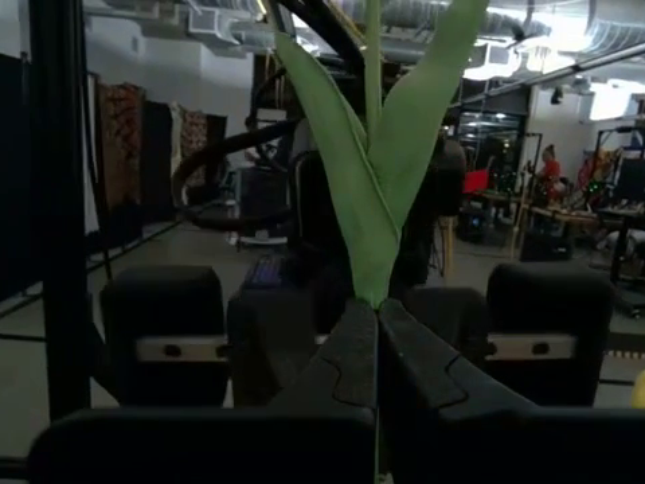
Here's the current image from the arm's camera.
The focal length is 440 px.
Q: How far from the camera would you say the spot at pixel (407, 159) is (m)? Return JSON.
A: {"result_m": 0.12}
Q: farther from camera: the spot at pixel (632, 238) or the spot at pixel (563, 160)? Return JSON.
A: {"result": "spot at pixel (563, 160)"}
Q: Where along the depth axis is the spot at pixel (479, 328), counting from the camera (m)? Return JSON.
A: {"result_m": 0.16}
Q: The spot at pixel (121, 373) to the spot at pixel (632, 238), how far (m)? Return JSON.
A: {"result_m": 5.09}
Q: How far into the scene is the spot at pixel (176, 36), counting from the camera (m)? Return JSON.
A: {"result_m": 5.12}
